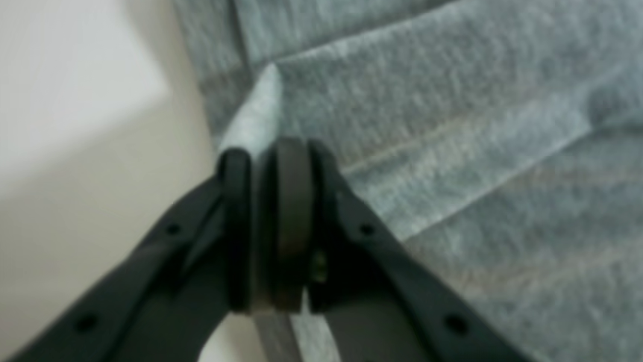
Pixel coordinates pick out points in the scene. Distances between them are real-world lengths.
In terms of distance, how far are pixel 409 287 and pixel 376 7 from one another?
10.9cm

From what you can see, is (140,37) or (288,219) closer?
(288,219)

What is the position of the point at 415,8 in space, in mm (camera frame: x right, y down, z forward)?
(32, -61, 149)

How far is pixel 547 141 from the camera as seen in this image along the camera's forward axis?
14.2 cm

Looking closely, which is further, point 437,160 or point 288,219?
point 437,160

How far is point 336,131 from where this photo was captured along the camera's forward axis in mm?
127

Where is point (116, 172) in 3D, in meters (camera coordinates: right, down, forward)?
(-0.074, -0.003, 0.140)

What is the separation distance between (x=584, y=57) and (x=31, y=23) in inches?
7.34

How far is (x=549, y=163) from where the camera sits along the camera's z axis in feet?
0.463

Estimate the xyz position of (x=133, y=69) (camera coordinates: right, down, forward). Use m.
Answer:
(-0.067, -0.040, 0.137)

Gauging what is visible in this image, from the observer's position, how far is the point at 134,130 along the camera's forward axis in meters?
0.139

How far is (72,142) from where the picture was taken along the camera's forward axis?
13.6 centimetres

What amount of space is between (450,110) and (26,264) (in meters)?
0.160

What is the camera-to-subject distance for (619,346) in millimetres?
150

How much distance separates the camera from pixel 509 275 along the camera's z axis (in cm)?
13.9

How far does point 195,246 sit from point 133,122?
0.078 meters

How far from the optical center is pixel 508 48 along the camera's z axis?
5.40 inches

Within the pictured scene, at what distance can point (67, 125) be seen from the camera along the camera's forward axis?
0.446 feet

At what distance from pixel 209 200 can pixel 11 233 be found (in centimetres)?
9.8

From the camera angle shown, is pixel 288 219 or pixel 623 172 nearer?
pixel 288 219
